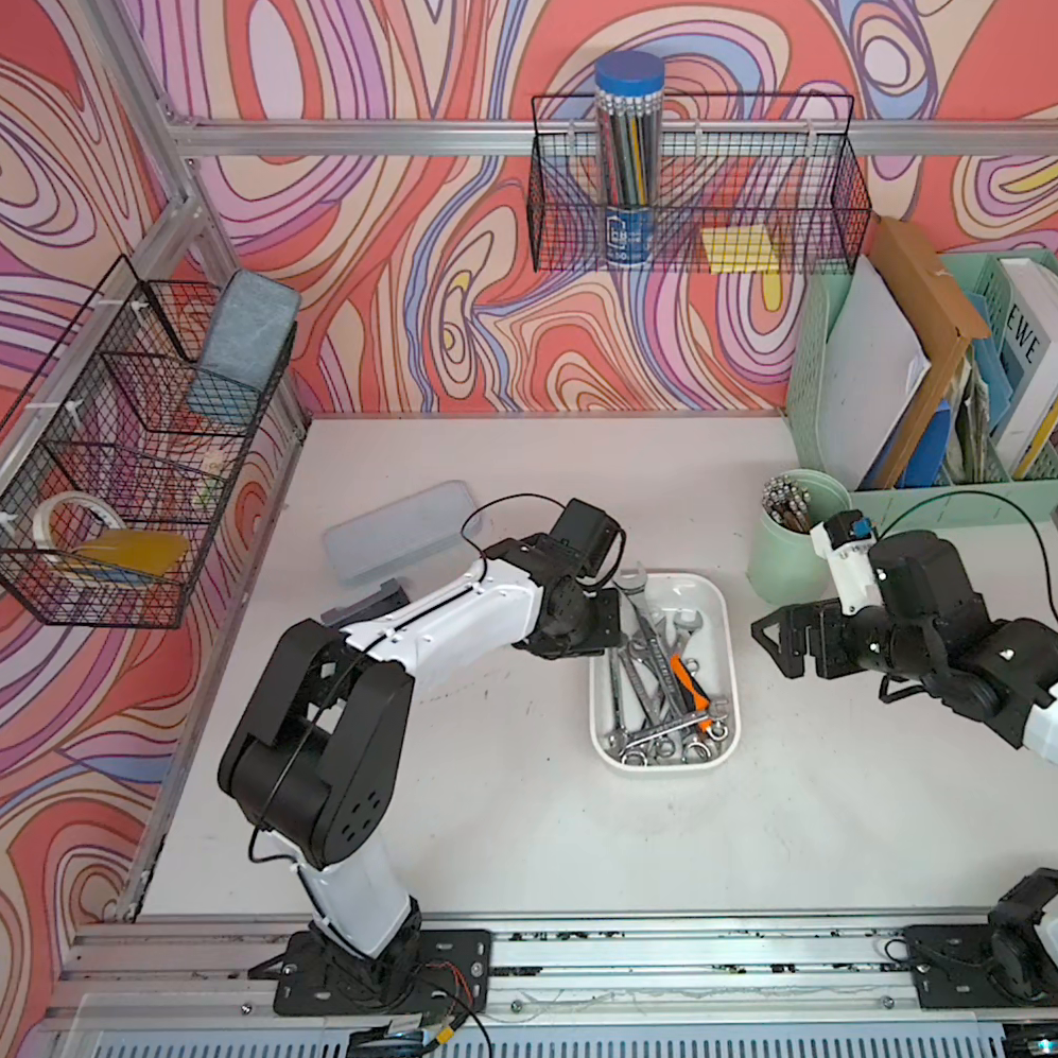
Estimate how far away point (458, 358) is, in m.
1.19
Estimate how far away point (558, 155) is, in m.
0.91
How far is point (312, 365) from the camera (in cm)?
119.0
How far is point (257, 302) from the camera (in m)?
0.82
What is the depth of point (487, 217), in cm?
101.4
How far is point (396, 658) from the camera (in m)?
0.50
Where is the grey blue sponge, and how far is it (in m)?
(247, 344), 0.827 m
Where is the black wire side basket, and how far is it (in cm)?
(132, 446), 81.9 cm
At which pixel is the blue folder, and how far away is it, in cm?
(925, 461), 102.0 cm
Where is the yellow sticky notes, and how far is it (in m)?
(745, 249), 0.933 m
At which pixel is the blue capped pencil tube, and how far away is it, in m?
(628, 133), 0.755 m
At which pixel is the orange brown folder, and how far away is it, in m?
(946, 319), 0.855 m
